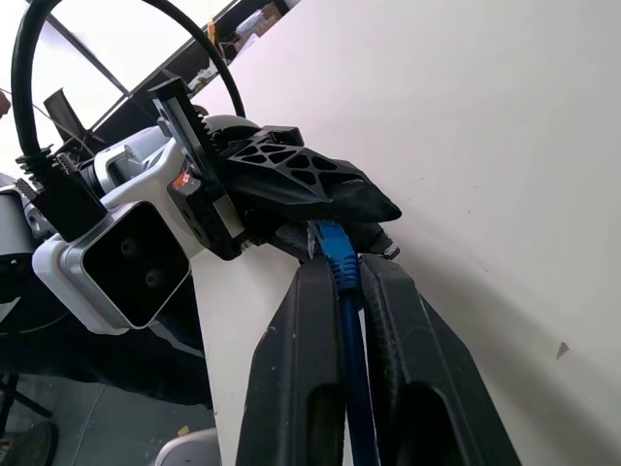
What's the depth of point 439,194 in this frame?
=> About 221 mm
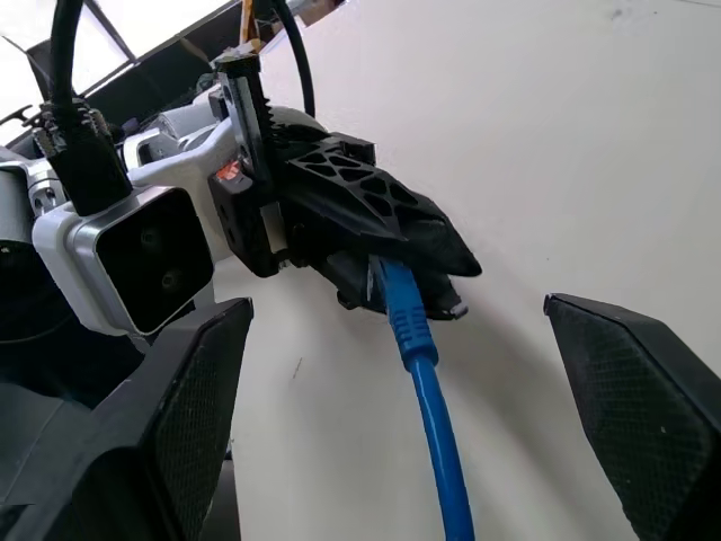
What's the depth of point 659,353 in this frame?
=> About 68 mm
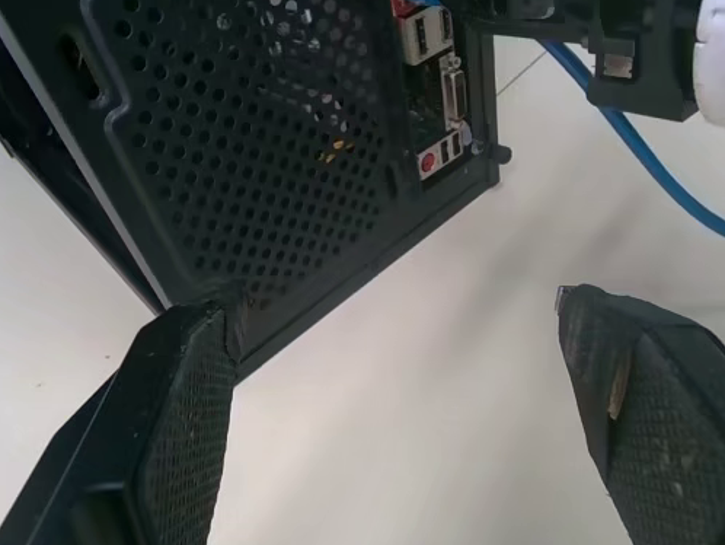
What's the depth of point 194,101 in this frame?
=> About 187 mm
